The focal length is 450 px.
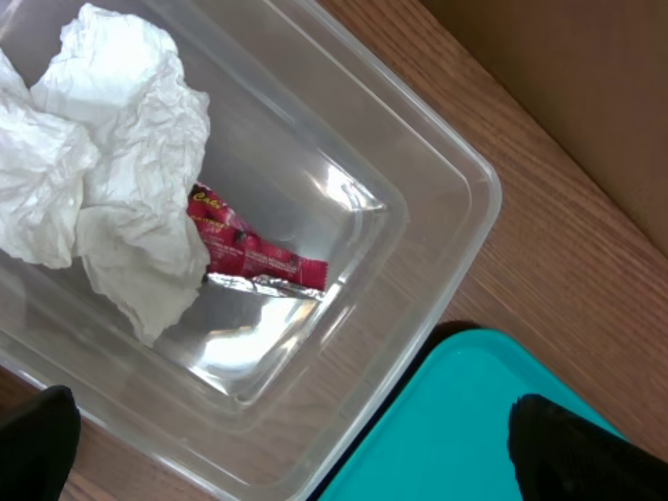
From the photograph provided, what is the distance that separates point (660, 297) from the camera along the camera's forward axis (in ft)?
1.269

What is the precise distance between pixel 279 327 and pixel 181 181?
0.114m

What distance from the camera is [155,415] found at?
0.268m

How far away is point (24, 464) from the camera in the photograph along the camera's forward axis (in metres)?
0.073

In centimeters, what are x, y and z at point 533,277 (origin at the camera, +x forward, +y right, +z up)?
(35.1, 14.8, -2.0)

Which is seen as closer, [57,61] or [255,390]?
[57,61]

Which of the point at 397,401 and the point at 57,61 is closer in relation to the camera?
the point at 57,61

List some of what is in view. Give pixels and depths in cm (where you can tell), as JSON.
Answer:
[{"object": "clear tub", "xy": [434, 181]}, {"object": "red sauce packet", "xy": [253, 253], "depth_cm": 25.3}, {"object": "crumpled napkin", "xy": [59, 153], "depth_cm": 21.6}]

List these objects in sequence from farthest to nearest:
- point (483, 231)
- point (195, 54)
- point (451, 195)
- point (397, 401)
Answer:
point (397, 401), point (195, 54), point (451, 195), point (483, 231)

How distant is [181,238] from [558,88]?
0.865 ft

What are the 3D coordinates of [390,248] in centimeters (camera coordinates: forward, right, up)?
(31.1, 3.7, 0.1)

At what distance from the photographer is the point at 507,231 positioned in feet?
1.127

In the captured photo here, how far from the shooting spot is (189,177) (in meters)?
0.229

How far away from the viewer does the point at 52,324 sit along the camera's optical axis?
25.0 centimetres

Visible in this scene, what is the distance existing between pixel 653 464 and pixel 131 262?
0.225 metres

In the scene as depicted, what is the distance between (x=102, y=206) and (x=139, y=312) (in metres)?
0.060

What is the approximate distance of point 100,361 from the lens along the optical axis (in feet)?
0.849

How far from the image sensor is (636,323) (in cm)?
38.0
